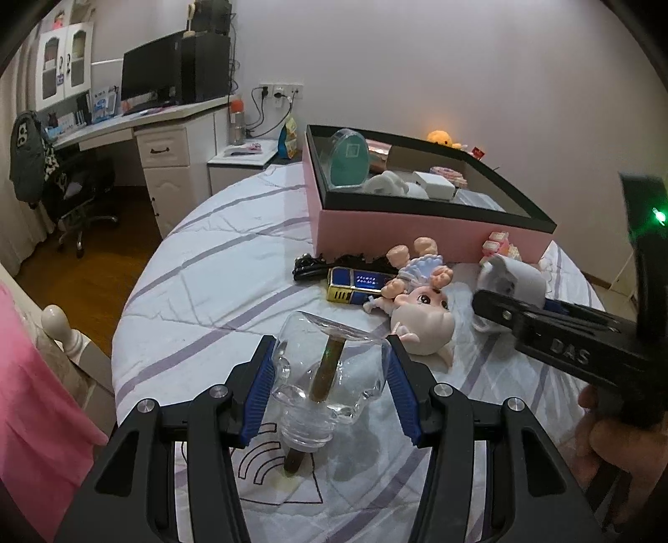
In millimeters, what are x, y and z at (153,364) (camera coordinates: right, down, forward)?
(-101, 51, 117)

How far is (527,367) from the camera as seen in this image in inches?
5.58

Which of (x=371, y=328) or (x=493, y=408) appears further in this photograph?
(x=371, y=328)

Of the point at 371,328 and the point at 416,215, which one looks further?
the point at 416,215

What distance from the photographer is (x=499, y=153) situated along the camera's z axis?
3.787 feet

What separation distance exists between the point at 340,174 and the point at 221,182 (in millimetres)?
1052

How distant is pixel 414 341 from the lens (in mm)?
130

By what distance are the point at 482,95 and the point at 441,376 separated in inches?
60.29

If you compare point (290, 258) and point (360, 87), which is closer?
point (290, 258)

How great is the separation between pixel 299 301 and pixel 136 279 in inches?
50.18

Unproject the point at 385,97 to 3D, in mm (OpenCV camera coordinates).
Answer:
(301, -924, 1086)

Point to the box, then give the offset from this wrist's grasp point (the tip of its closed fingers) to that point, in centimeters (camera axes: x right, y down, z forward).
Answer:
(418, 230), offset (7.1, -7.0, 6.0)

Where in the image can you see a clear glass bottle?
[330,376]

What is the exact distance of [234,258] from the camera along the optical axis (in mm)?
188

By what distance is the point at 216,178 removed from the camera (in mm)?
1109

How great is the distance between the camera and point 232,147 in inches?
46.87

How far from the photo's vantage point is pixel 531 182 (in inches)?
47.55

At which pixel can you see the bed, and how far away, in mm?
(201, 267), 176 mm

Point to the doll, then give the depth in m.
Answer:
(422, 301), 0.141 m

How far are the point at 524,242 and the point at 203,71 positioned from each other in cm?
133.7

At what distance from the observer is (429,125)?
45.22 inches
